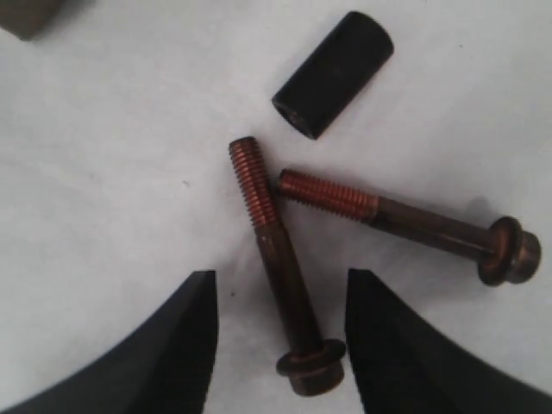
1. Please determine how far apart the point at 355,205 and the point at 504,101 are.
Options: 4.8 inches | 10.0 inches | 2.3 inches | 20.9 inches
2.3 inches
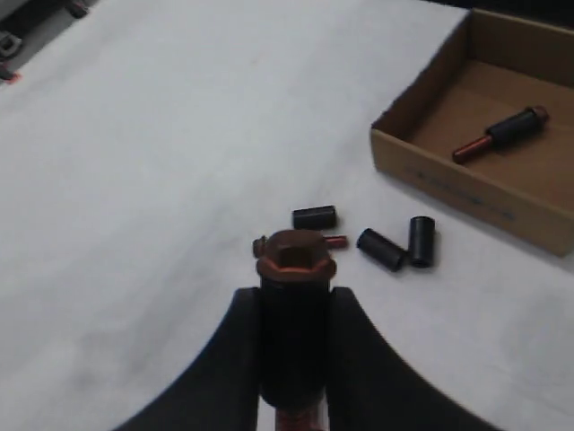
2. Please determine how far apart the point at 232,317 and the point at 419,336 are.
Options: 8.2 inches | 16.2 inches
8.2 inches
